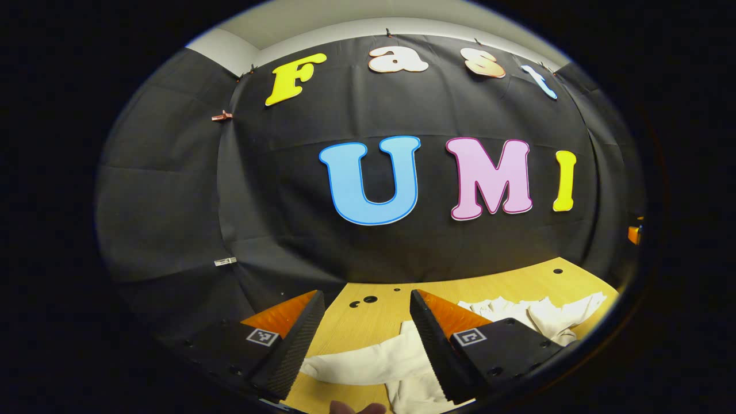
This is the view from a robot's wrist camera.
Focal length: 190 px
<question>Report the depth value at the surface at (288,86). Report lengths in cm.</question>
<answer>approx. 52 centimetres</answer>
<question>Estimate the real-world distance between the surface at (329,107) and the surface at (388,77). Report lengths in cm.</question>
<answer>approx. 24 centimetres</answer>
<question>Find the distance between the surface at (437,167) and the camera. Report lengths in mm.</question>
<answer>approx. 525 millimetres</answer>
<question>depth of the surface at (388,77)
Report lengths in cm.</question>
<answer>approx. 47 centimetres</answer>
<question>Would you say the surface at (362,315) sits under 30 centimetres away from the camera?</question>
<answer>no</answer>
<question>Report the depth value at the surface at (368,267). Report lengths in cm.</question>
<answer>approx. 67 centimetres</answer>
